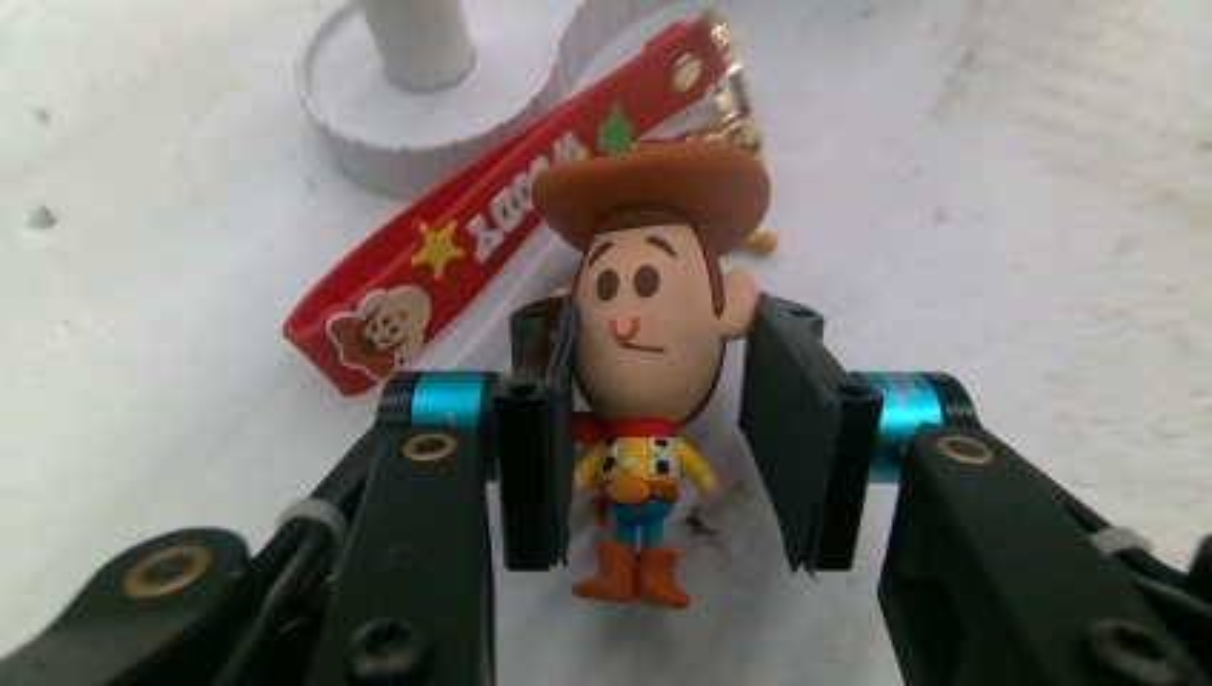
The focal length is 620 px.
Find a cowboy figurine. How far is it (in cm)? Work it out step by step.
Position in the image: (653, 207)
Endpoints: (650, 144), (650, 601)
Apparent span = 601 - 144 = 457 px
Actual span ≈ 6.2 cm
Distance from the camera = focal length * actual span / apparent span = 620 * 6.2 / 457 = 8.4 cm
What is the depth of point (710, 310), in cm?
8.9
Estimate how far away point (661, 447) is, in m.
0.086
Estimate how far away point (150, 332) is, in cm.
12.4
